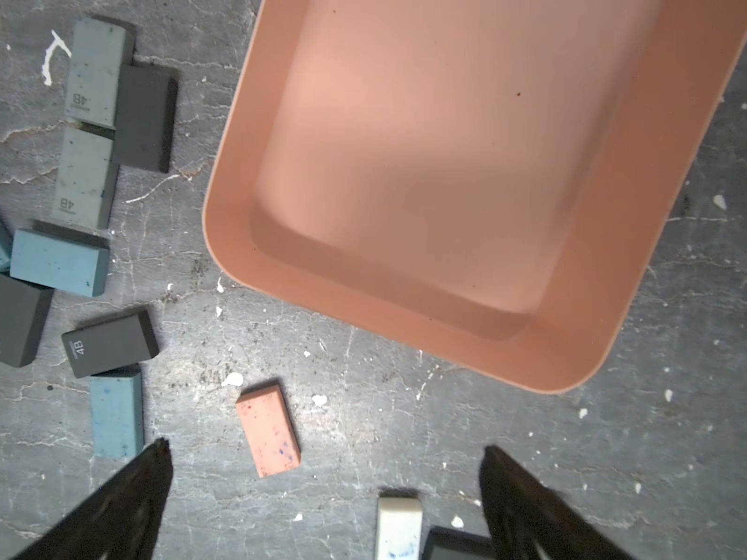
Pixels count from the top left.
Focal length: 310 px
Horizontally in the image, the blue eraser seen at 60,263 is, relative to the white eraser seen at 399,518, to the left.
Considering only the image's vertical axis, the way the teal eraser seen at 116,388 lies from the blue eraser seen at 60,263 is down.
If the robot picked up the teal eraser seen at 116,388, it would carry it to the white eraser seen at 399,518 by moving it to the right in the frame.
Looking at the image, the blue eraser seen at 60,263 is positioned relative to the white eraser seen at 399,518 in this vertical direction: up.
